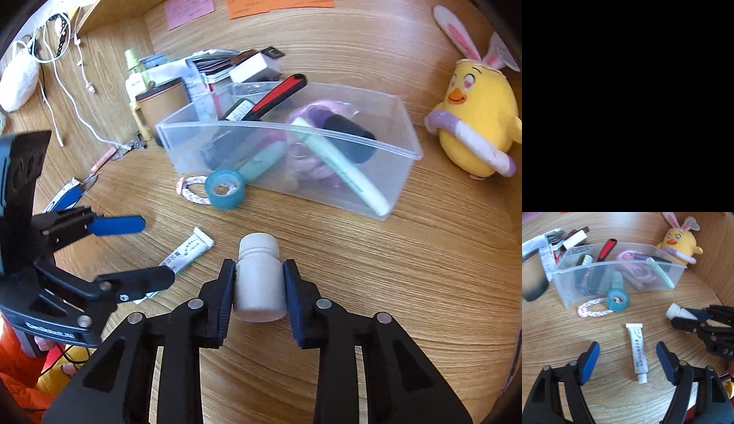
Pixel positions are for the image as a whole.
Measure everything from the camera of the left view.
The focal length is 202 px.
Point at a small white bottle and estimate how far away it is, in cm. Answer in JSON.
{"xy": [260, 277], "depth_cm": 10.1}
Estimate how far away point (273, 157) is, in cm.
16.2
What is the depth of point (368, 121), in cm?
22.2
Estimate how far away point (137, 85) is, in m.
0.279
